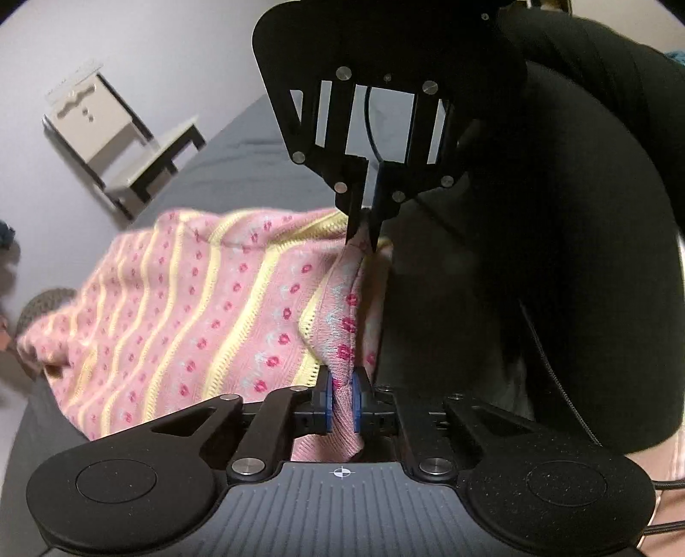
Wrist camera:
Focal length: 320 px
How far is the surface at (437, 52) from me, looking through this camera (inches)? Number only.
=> 3.7
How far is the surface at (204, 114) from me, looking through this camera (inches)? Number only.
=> 58.7
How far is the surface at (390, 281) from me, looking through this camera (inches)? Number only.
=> 9.6
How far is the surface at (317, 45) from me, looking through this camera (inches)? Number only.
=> 3.8
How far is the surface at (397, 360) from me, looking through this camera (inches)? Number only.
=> 8.2
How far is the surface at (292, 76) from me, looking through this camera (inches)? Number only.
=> 4.3
